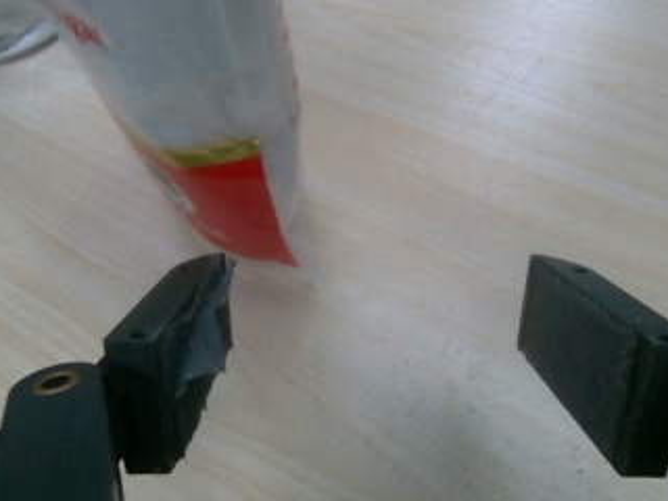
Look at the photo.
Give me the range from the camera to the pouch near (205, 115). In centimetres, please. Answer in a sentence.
The pouch near (205, 115) lies at roughly 9.6 centimetres from the camera.
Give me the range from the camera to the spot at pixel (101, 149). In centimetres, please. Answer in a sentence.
The spot at pixel (101, 149) lies at roughly 20.0 centimetres from the camera.
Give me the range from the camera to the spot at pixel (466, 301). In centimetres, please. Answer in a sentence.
The spot at pixel (466, 301) lies at roughly 14.8 centimetres from the camera.
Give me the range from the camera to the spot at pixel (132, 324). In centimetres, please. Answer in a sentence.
The spot at pixel (132, 324) lies at roughly 7.0 centimetres from the camera.
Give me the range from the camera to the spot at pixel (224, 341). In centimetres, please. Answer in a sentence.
The spot at pixel (224, 341) lies at roughly 9.1 centimetres from the camera.
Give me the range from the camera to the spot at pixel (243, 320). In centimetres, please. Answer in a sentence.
The spot at pixel (243, 320) lies at roughly 15.0 centimetres from the camera.
